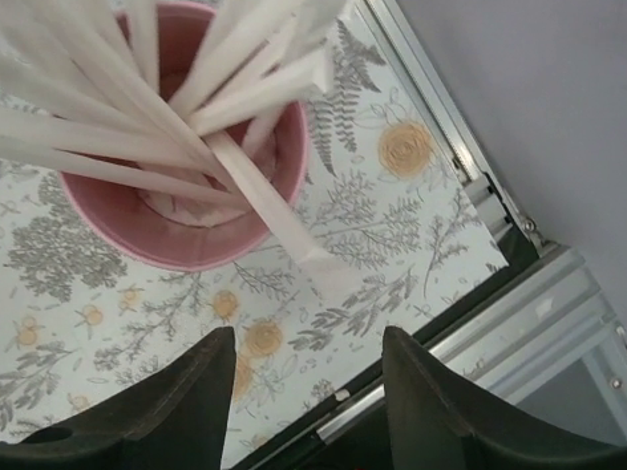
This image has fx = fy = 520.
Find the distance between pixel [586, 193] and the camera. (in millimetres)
348 millimetres

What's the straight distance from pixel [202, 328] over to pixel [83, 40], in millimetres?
239 millimetres

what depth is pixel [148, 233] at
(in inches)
10.4 inches

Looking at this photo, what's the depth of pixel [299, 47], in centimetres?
17.5 centimetres

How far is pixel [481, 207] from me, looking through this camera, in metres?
0.424 metres

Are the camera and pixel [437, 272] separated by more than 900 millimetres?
no

